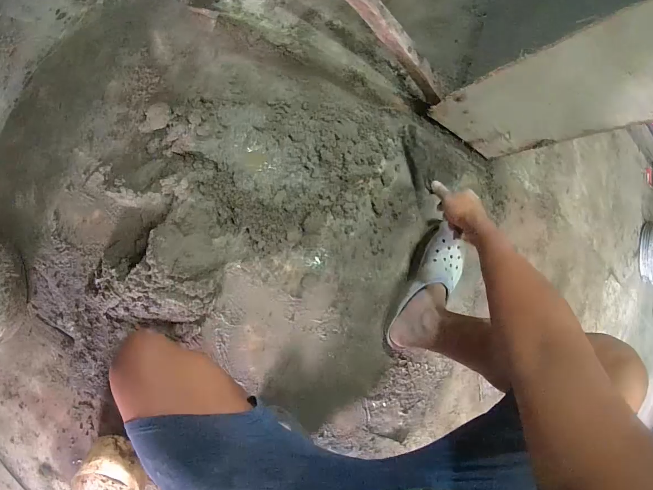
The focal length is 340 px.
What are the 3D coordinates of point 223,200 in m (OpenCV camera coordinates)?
(-0.188, -0.084, 0.606)

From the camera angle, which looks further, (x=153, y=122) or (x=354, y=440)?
(x=354, y=440)

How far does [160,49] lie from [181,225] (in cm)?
41.5

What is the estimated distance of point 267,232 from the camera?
0.641 meters

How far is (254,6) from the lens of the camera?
26.05 inches

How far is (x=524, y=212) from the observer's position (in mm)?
883

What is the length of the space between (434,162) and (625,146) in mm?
1342

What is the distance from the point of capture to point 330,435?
0.696m

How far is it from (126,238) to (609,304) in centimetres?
168.7

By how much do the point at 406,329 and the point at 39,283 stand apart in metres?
0.792

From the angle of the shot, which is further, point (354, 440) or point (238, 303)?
point (354, 440)

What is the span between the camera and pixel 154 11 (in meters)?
0.590

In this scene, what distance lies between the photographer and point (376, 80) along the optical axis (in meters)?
0.738

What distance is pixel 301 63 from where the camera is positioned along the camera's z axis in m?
0.674

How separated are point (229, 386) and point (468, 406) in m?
0.759

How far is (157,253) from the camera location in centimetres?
51.3

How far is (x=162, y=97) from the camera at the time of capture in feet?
1.912

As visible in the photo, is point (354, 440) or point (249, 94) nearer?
point (249, 94)

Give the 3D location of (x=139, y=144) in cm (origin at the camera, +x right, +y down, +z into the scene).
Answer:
(-35.9, -20.1, 57.2)

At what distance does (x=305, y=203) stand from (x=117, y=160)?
38.6cm

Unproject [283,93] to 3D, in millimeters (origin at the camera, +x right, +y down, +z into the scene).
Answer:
(-85, -309, 647)
